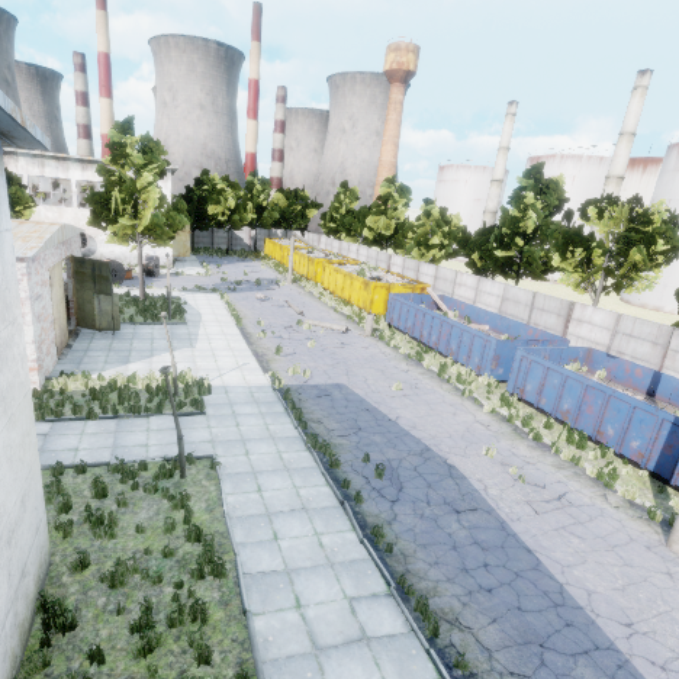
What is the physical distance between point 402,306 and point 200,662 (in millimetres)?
26227

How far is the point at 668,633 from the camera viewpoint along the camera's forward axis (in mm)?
9485

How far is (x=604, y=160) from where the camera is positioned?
67.0 m

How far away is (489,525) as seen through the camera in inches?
480

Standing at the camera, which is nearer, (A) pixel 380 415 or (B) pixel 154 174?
(A) pixel 380 415

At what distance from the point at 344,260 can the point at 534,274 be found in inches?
774

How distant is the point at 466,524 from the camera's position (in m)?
12.1

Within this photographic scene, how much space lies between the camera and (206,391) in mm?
17697

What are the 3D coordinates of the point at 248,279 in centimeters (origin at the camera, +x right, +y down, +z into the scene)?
(-936, -599, 4720)

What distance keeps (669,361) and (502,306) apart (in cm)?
1163

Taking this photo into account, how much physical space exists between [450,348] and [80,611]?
21.9 m

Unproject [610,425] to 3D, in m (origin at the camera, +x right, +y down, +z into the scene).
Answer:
(9.68, 3.18, 17.32)

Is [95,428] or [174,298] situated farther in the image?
[174,298]

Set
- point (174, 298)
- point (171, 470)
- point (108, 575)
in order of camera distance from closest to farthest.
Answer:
point (108, 575), point (171, 470), point (174, 298)

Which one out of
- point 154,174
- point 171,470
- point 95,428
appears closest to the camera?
point 171,470

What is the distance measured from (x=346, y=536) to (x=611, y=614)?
18.9 ft

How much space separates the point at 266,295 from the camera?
40.1 m

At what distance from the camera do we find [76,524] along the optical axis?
400 inches

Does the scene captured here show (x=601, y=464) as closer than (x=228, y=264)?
Yes

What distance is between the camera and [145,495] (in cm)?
1154

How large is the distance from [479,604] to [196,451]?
28.9 ft

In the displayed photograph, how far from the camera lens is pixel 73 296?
2447 centimetres

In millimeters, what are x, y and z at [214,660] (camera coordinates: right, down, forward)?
(-2159, 5520, 7442)
